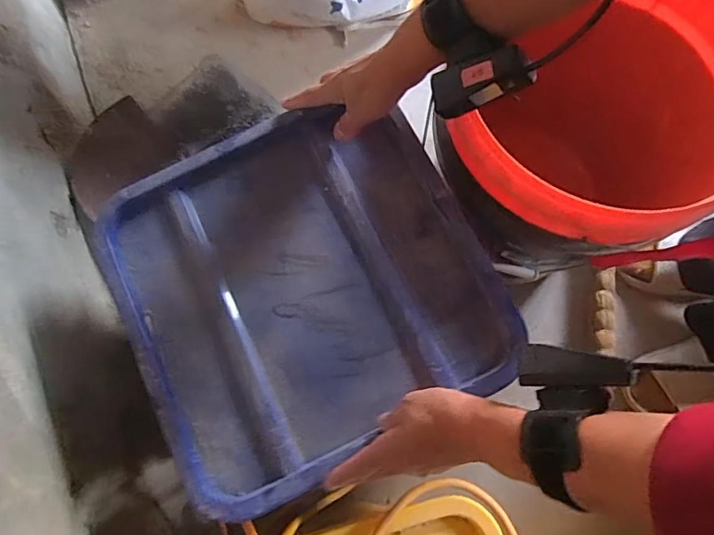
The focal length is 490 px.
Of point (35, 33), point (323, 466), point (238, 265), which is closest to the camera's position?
point (323, 466)

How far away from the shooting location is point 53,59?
823mm

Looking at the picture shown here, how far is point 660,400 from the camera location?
77.5cm

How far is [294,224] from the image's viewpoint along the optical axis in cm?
48.4

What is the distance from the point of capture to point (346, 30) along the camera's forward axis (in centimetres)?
92.0

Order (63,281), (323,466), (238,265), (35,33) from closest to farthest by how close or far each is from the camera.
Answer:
(323,466) → (238,265) → (63,281) → (35,33)

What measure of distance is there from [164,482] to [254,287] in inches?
13.52

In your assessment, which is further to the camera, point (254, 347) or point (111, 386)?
point (111, 386)

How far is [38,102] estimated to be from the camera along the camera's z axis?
0.692 m

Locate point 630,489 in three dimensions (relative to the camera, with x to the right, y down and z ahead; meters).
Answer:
(0.149, 0.121, 0.268)

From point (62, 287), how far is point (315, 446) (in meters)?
0.381

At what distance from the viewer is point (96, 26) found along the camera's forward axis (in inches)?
37.46

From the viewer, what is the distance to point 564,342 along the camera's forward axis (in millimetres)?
776

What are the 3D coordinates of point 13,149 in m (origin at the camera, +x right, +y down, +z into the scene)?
(-0.429, -0.148, 0.606)

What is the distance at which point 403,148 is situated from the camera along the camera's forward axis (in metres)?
0.507

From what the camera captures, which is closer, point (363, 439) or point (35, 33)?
point (363, 439)

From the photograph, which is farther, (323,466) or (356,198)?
(356,198)

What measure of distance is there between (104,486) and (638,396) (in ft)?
2.493

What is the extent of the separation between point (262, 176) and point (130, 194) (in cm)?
13.3

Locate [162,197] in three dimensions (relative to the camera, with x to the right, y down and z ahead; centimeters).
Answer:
(-19.9, -7.2, 49.8)

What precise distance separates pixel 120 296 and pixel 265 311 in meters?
0.144

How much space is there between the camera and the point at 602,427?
28.8 cm

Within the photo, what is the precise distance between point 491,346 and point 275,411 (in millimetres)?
206
